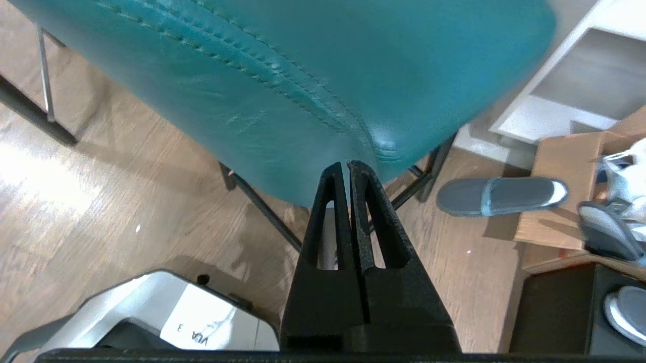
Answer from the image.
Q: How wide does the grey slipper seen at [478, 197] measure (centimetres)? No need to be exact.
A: 9
